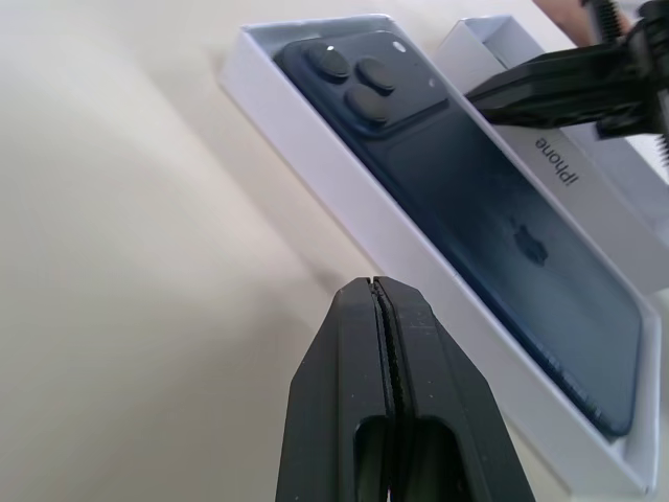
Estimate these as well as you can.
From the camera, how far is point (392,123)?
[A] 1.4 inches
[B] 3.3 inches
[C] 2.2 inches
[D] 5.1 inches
[D]
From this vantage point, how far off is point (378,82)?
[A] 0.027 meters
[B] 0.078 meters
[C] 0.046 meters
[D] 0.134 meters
[D]
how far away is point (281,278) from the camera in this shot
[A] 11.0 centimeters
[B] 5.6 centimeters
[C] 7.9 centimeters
[A]
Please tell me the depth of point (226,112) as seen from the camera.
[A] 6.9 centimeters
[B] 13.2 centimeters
[B]
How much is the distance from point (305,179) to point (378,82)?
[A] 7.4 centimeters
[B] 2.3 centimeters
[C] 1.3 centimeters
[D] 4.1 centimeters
[D]
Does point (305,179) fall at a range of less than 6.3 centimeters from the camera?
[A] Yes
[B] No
[B]
